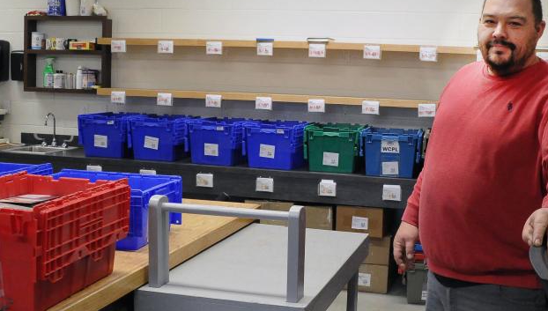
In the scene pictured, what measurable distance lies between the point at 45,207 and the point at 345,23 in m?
4.08

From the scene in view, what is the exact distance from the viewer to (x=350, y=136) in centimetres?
489

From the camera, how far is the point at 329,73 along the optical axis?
5.60 m

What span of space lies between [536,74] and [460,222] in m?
0.51

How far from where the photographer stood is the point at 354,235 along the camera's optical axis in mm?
3032

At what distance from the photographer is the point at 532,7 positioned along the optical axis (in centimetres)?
205

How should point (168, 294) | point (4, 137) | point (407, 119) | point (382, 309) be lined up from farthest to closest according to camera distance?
point (4, 137), point (407, 119), point (382, 309), point (168, 294)

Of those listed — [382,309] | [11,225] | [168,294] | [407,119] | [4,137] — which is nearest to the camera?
[11,225]

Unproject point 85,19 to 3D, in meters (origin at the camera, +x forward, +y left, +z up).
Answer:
(6.01, 1.68, 1.21)

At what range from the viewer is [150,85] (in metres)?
6.05

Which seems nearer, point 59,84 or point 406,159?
point 406,159

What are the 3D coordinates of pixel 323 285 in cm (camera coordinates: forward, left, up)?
(231, -17, -44)

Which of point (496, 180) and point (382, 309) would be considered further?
point (382, 309)

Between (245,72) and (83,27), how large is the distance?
159cm

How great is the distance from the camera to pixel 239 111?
230 inches

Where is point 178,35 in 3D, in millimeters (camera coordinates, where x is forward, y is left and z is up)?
(5902, 835, 1049)

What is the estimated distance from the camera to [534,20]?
2060 millimetres

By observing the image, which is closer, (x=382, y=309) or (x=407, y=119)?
(x=382, y=309)

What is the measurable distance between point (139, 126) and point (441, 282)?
3.60 metres

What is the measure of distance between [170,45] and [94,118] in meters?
0.87

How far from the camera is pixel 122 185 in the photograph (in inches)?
87.7

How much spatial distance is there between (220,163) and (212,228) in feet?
7.63

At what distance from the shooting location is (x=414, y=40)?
540cm
